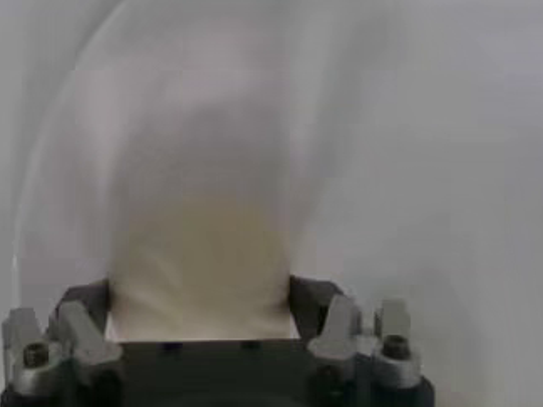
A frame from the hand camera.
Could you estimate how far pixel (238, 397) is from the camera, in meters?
0.142
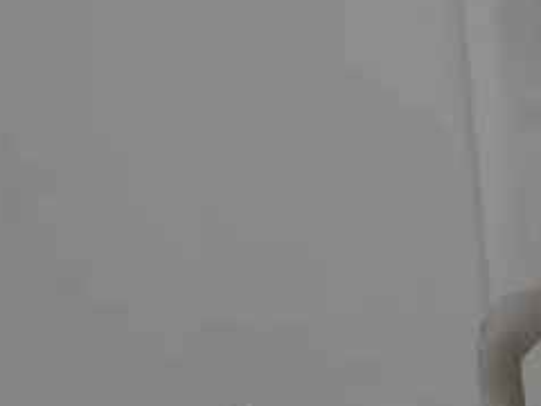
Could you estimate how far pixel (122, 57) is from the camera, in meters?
0.532
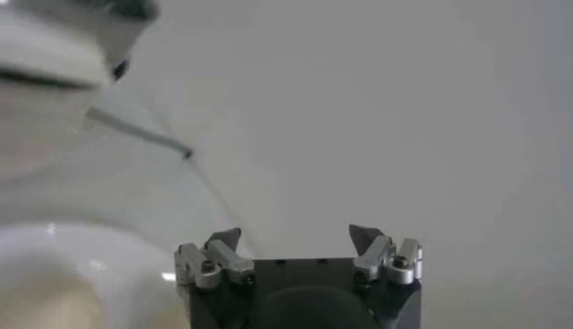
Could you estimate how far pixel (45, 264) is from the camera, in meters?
0.279
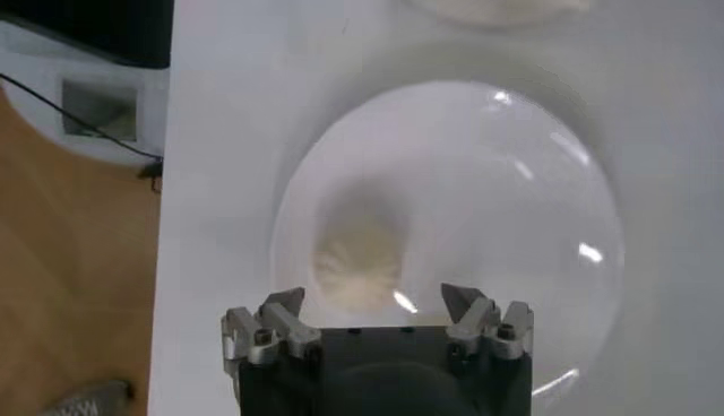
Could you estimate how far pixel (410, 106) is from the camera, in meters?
0.337
